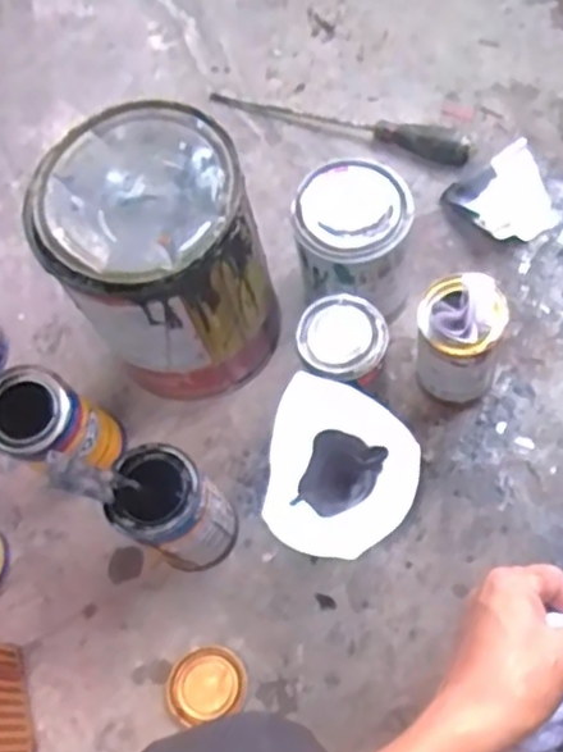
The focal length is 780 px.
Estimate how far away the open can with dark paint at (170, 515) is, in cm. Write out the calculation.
Edge pixels: (114, 466), (234, 545)
Actual span across the view ≈ 11.8 cm
Apparent span = √((234 - 114)² + (545 - 466)²) = 144 px
Depth = focal length · actual span / apparent span = 780 · 11.8 / 144 = 63.9 cm
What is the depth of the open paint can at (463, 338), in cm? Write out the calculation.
Edge pixels: (462, 273), (462, 404)
Actual span across the view ≈ 11.6 cm
Apparent span = 404 - 273 = 131 px
Depth = focal length · actual span / apparent span = 780 · 11.6 / 131 = 69.1 cm
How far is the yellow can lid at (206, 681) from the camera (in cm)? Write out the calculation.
Edge pixels: (165, 687), (247, 687)
Actual span across the view ≈ 6.8 cm
Apparent span = 247 - 165 = 82 px
Depth = focal length · actual span / apparent span = 780 · 6.8 / 82 = 64.7 cm
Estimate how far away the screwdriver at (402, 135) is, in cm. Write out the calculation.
Edge pixels: (210, 98), (471, 152)
Actual span across the view ≈ 28.9 cm
Apparent span = √((471 - 210)² + (152 - 98)²) = 267 px
Depth = focal length · actual span / apparent span = 780 · 28.9 / 267 = 84.4 cm
